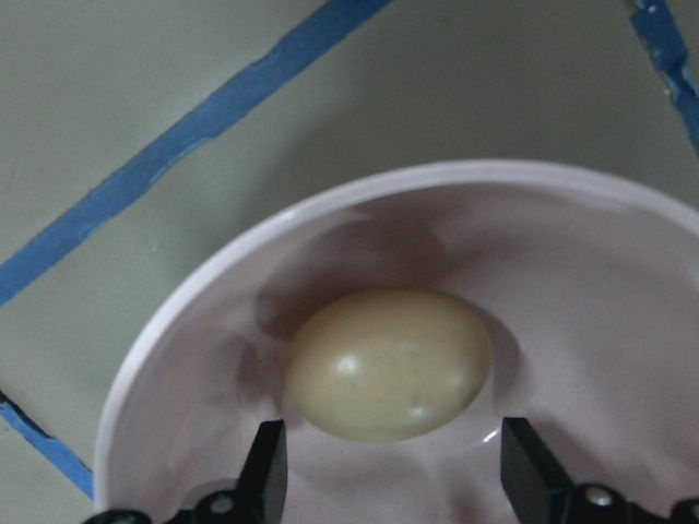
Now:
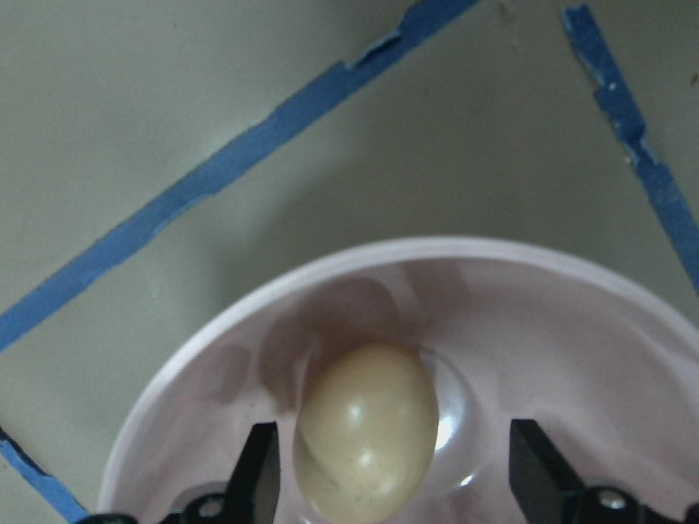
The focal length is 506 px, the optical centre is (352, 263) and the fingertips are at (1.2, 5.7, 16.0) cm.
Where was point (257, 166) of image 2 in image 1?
[260, 106]
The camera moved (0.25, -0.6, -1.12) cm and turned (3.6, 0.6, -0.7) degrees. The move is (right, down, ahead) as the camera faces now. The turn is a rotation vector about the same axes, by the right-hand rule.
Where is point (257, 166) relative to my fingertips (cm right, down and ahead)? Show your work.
Same point in image 1: (260, 106)
Lens distortion: small
With the camera's turn undone = (260, 106) rotated by (-3.6, -0.6, 0.7) degrees = (258, 139)
Shift in y = 139 - 166 = -27 px
Pixels from centre = 139 - 263 = -124 px
Depth = (focal length * move down - pixels from centre * move ahead) / shift = (506 * (-0.6) - (-124) * (-1.12)) / (-27) = (-303.6 - 138.88) / (-27) = -442.48 / (-27) = 16.4 cm
Right of the camera = (x - centre x) * depth / focal length = (257 - 352) * 16.4 / 506 = -3.1 cm
Down from the camera = (y - centre y) * depth / focal length = (166 - 263) * 16.4 / 506 = -3.1 cm
Offset = (right, down, depth) - fingertips = (-3.1, -3.1, 16.4) - (1.2, 5.7, 16.0) = (-4.3, -8.8, 0.4) cm
Is that point where the fingertips would close? no
